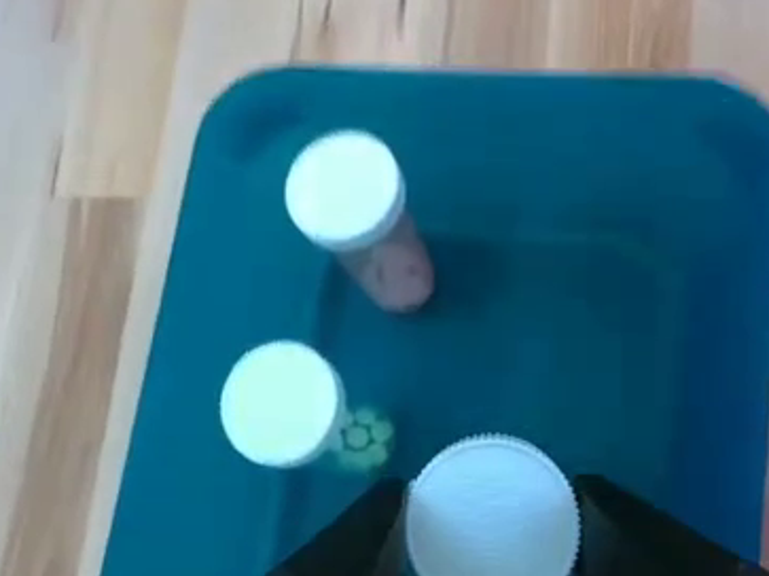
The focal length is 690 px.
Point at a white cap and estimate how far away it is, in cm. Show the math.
Position in the image: (344, 181)
Endpoints: (345, 132), (345, 250)
Span in the image = 250 - 132 = 118 px
Real span ~ 2.7 cm
Distance from the camera = focal length * real span / span in the image = 690 * 2.7 / 118 = 15.8 cm
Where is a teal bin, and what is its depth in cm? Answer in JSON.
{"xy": [598, 183], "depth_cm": 17.4}
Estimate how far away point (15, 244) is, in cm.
24.1
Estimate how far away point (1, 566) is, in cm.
21.9
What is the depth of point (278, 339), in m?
0.192
